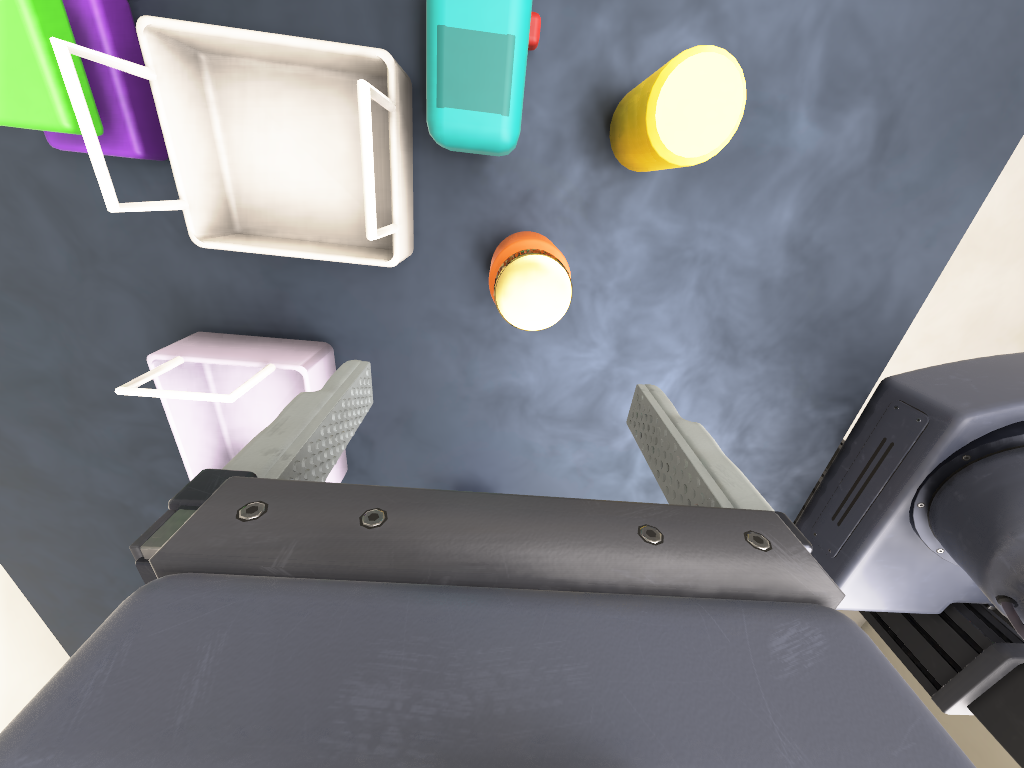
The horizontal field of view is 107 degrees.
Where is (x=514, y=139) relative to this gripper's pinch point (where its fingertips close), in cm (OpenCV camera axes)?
(0.5, -14.6, 5.8)

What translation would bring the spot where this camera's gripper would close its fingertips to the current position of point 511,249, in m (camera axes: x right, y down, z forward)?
(0.003, -0.093, 0.089)

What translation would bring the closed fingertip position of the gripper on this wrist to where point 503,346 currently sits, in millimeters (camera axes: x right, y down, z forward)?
(-4, -38, 185)

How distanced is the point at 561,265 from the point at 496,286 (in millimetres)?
41

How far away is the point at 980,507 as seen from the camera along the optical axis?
305 mm

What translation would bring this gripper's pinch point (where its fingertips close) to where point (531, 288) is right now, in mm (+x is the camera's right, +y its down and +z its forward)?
(15, -63, 72)

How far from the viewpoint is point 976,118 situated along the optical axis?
0.277 m

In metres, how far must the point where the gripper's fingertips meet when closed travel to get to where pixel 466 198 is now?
0.198

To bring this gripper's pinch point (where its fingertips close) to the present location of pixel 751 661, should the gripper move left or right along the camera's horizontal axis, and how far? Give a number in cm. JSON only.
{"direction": "right", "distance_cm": 3.6}

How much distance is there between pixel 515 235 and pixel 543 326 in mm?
86

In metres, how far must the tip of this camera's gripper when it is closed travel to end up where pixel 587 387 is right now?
0.220

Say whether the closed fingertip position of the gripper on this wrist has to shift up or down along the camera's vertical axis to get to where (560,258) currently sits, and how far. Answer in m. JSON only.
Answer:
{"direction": "up", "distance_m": 0.088}

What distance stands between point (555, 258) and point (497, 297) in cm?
4.2

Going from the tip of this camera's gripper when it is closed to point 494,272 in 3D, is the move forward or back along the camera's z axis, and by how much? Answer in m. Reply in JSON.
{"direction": "forward", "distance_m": 0.095}

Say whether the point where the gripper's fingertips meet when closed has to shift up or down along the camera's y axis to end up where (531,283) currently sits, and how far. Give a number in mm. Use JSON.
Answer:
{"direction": "up", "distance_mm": 66}

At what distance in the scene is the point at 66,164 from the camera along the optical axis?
277 millimetres

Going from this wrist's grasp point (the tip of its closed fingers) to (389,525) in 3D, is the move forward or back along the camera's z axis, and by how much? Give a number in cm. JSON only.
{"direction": "back", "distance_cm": 9.7}

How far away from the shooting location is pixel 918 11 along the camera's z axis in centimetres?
24.9

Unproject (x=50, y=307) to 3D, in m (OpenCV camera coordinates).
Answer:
(-0.392, -0.065, 0.324)

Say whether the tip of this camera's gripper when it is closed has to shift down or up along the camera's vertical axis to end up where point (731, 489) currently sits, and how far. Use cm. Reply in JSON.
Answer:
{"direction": "down", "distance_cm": 2.5}
